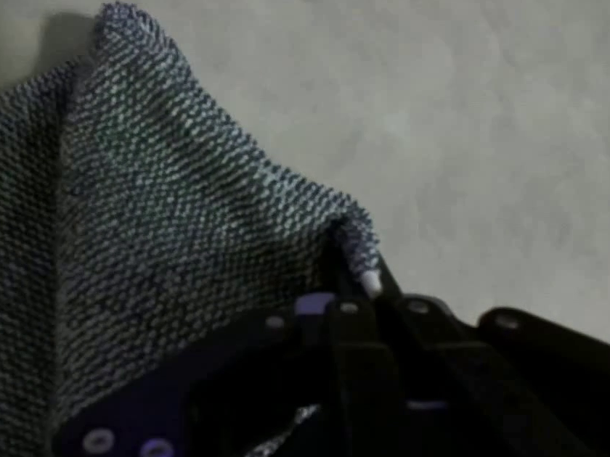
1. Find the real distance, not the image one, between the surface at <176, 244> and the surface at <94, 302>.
about 3.1 cm
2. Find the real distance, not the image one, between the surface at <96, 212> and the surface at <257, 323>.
about 8.5 cm
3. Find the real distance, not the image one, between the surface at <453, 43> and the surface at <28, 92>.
about 28.8 cm
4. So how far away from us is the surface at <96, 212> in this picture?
about 17.3 cm
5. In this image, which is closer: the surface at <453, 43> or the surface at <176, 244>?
the surface at <176, 244>
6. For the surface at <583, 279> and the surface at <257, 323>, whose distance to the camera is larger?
the surface at <583, 279>
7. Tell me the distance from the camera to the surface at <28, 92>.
about 20.1 cm
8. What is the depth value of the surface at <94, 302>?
about 15.9 cm
